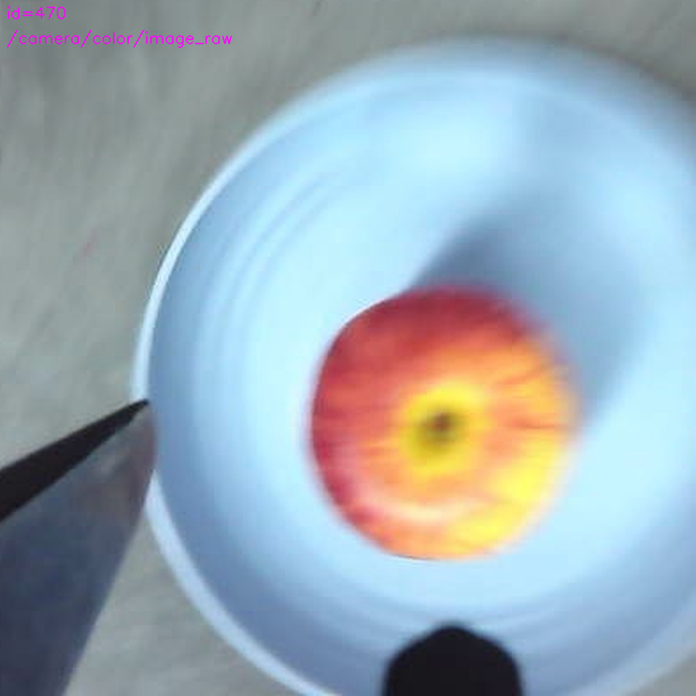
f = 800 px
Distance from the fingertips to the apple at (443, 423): 65mm.
